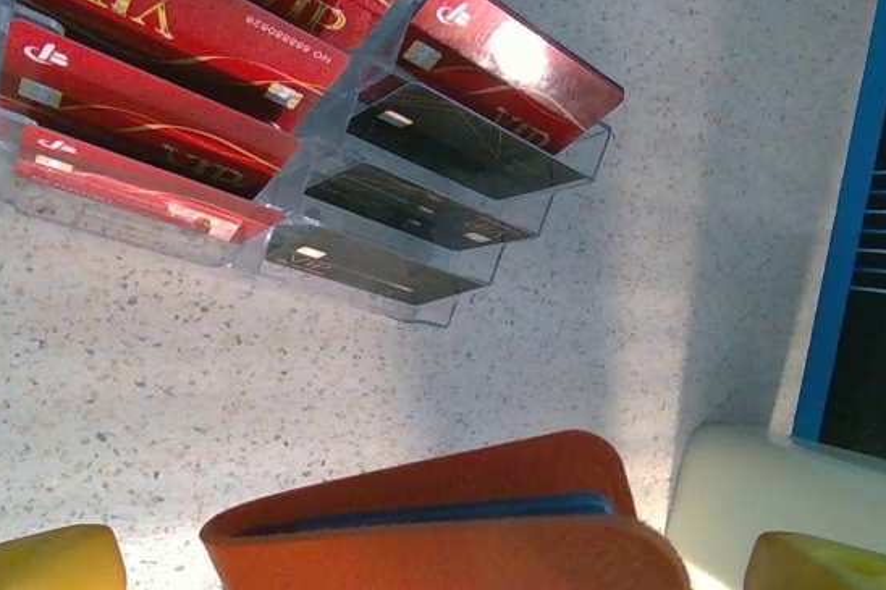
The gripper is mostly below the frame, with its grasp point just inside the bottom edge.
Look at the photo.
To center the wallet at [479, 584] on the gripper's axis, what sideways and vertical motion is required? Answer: 0.7 cm to the right, 0.1 cm down.
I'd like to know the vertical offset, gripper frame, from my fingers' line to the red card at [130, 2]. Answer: 7.6 cm up.
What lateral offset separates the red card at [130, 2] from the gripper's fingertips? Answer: 8.4 cm to the left.
